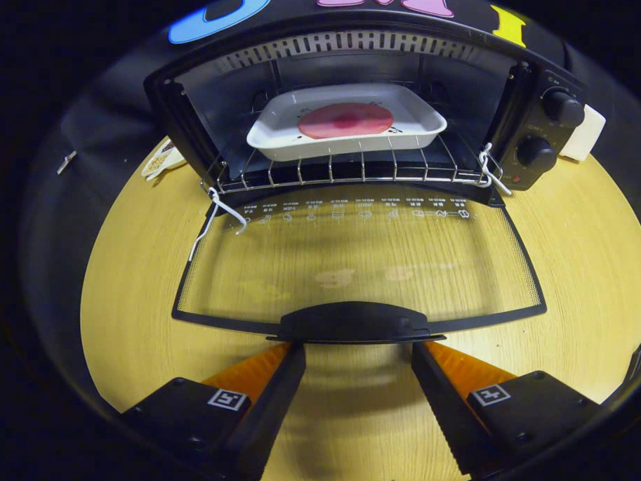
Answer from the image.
Guess how far the black metal toaster oven at (353, 116) is from the lens.
A) 8 cm
B) 4 cm
C) 36 cm
D) 17 cm
D
Which is nearest the camera out of point (385, 392) and point (440, 198)?
A) point (385, 392)
B) point (440, 198)
A
Give the 3D distance separating the black metal toaster oven at (353, 116) and point (440, 198).
A) 22 cm
B) 72 cm
C) 40 cm
D) 12 cm
D
For this image, determine the depth of point (187, 213).
A) 50 cm
B) 72 cm
C) 24 cm
D) 35 cm
C
Give the range difference of point (395, 92) relative to point (465, 305).
A) 6 cm
B) 9 cm
C) 4 cm
C
Of point (258, 277) and point (220, 235), is the latter farther from the camera?
A) No
B) Yes
B
What's the distance between point (220, 235) and point (395, 92)?
A) 53 cm
B) 25 cm
B
